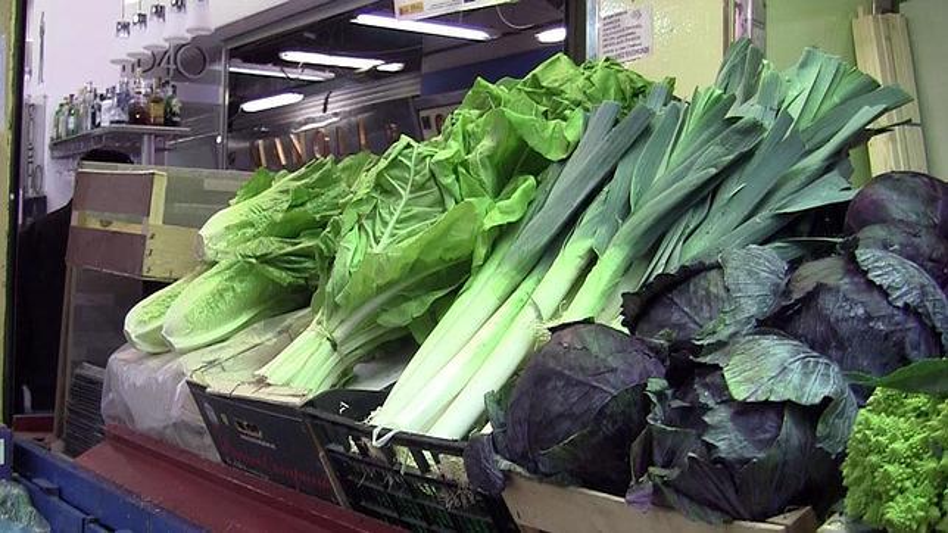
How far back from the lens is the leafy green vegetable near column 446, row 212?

around 1.910 m

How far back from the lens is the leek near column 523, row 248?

around 1.866 m

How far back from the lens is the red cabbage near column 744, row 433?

around 1.335 m

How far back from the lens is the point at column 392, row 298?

around 1.971 m

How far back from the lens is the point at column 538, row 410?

around 1.476 m

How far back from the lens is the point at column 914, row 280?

around 1.409 m

